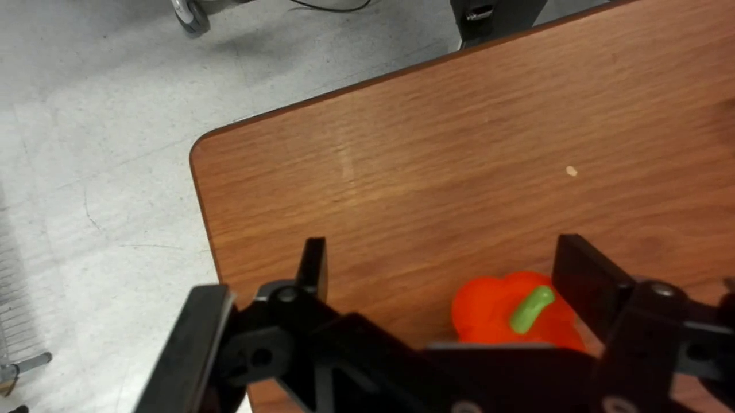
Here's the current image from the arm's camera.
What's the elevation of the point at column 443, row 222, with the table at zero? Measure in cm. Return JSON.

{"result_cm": 0.0}

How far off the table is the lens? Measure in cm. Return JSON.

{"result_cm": 21.6}

